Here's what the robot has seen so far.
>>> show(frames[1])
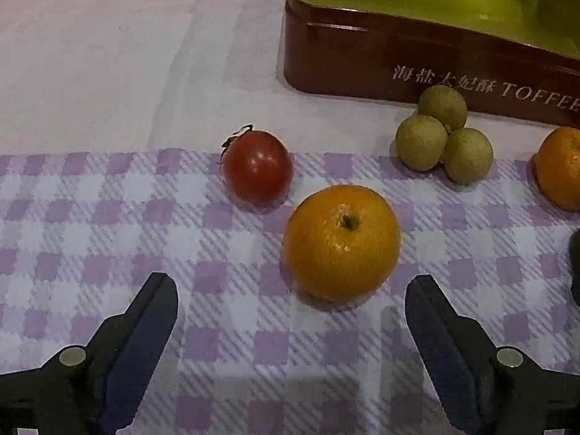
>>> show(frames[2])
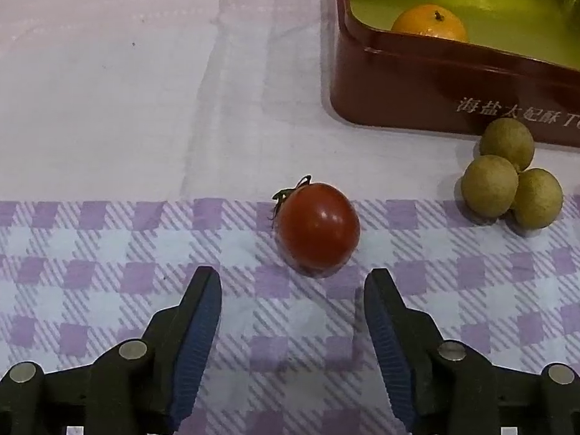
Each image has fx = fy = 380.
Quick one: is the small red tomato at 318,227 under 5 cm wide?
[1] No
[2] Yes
2
